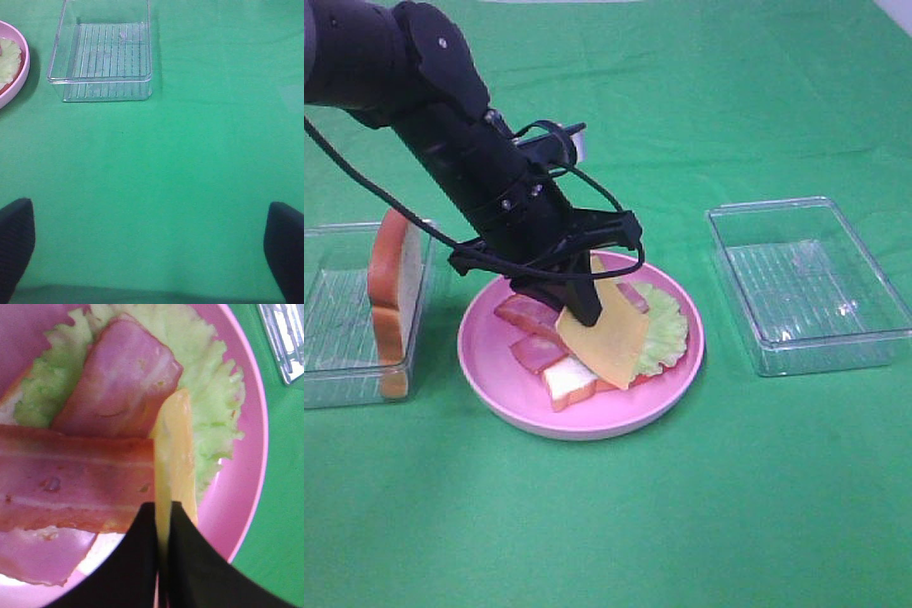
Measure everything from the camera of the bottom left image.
**From where this photo was taken, how far away is the bacon at (53, 478)?
A. 7.1 cm B. 25.0 cm C. 46.8 cm D. 13.3 cm**
D. 13.3 cm

**What depth does the camera see pixel (263, 409) at?
A. 8.4 cm B. 17.7 cm C. 37.2 cm**
B. 17.7 cm

**Distance of pixel (229, 359) from the lens?
A. 23.1 cm B. 16.3 cm C. 11.5 cm**
B. 16.3 cm

**farther from camera: pixel (270, 567) than pixel (133, 328)?
A. No B. Yes**
B. Yes

**What's the camera depth reading for pixel (97, 503)?
A. 14.6 cm B. 8.4 cm C. 25.2 cm**
A. 14.6 cm

**Which is more close to camera, pixel (31, 566) or pixel (247, 399)?
A. pixel (247, 399) B. pixel (31, 566)**
B. pixel (31, 566)

